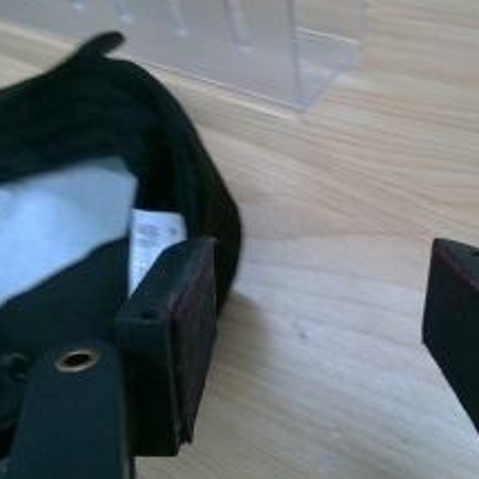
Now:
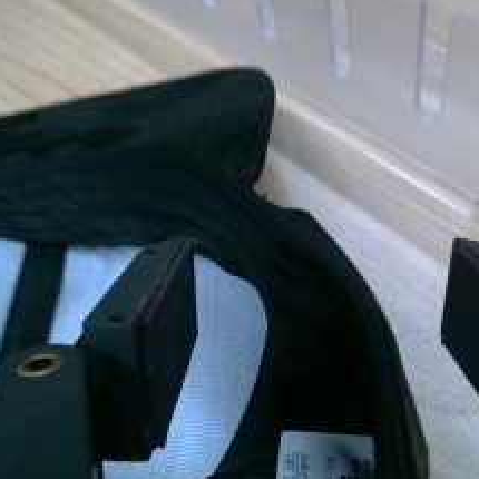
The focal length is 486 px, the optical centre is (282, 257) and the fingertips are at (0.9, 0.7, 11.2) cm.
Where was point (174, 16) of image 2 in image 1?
[57, 31]
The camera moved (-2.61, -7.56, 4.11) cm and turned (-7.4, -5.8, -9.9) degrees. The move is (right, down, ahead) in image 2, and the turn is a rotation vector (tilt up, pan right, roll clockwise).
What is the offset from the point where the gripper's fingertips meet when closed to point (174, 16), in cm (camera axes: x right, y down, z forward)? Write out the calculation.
Same point in image 1: (57, 31)
Lens distortion: small
With the camera's turn undone = (57, 31) rotated by (7.4, 5.8, 9.9) degrees = (148, -73)
Shift in y = -73 - 16 = -89 px
Pixels from centre = -73 - 257 = -330 px
Depth = (focal length * move down - pixels from centre * move ahead) / shift = (486 * (-7.56) - (-330) * 4.11) / (-89) = (-3674.16 - (-1356.3)) / (-89) = -2317.86 / (-89) = 26.0 cm
Right of the camera = (x - centre x) * depth / focal length = (174 - 282) * 26.0 / 486 = -5.8 cm
Down from the camera = (y - centre y) * depth / focal length = (16 - 257) * 26.0 / 486 = -12.9 cm
From the fingertips = (right, down, depth) - fingertips = (-5.8, -12.9, 26.0) - (0.9, 0.7, 11.2) = (-6.7, -13.6, 14.8) cm
Between the fingers? no
